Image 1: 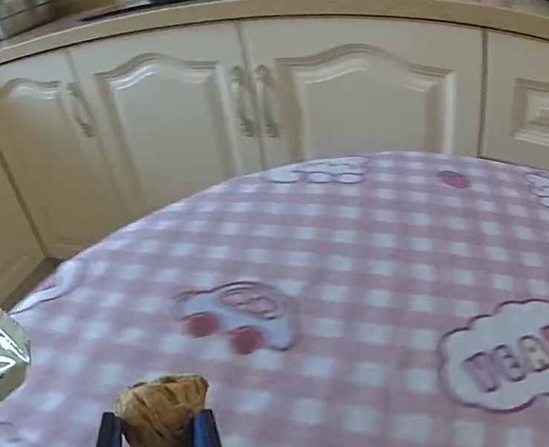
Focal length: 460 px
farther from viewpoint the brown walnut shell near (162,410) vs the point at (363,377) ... point at (363,377)
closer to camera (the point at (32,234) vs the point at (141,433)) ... point at (141,433)
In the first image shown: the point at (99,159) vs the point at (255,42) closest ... point at (255,42)
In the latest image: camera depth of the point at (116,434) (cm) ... 10.0
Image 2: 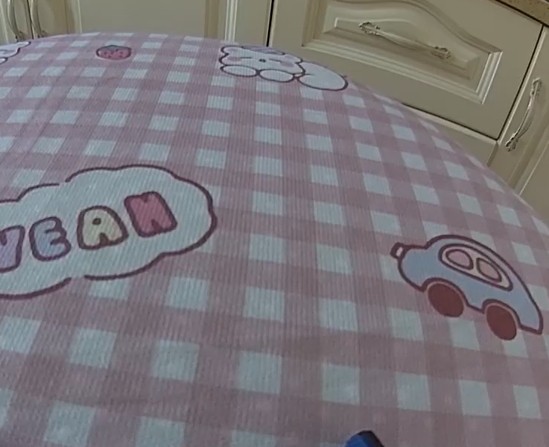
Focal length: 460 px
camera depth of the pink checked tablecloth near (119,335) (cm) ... 12.5
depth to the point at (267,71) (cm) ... 26.9
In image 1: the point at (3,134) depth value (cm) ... 112.7
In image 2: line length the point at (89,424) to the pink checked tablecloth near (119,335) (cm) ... 2.9
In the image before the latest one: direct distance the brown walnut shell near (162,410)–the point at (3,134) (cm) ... 128.2
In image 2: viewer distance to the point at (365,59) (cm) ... 68.0
